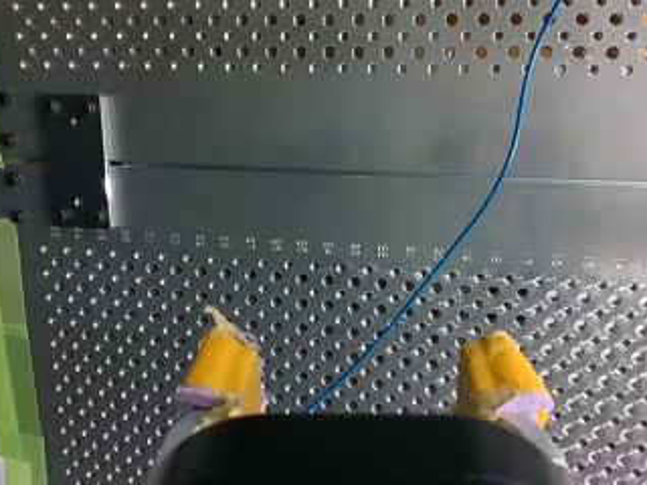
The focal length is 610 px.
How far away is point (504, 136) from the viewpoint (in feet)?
1.309

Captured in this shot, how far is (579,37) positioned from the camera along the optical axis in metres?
0.376

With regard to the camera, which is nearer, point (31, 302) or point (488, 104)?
point (488, 104)

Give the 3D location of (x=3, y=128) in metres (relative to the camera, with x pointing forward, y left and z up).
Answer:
(0.481, 0.244, 0.087)

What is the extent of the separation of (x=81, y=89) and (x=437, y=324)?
31.1 cm

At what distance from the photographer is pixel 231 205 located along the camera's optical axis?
1.487 ft

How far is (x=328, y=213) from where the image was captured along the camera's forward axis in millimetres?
438

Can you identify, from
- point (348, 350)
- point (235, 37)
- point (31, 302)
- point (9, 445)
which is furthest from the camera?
point (9, 445)

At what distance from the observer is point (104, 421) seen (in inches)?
20.51

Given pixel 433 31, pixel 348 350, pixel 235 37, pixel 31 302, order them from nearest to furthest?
pixel 433 31, pixel 235 37, pixel 348 350, pixel 31 302

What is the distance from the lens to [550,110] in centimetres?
38.9

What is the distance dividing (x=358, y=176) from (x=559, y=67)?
0.484 ft

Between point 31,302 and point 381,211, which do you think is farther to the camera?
point 31,302

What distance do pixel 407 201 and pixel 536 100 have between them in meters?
0.106

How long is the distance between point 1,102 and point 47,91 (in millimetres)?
41

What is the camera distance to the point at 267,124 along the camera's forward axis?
433 mm

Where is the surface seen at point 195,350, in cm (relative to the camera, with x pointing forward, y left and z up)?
(48.8, 10.2, -8.6)

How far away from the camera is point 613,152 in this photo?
0.386 m

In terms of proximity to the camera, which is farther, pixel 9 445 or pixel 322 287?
pixel 9 445

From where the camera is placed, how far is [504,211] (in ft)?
1.342

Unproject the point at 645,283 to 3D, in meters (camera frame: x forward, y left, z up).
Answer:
(0.398, -0.215, -0.028)

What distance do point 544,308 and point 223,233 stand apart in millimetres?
239

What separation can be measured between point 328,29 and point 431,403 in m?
0.277
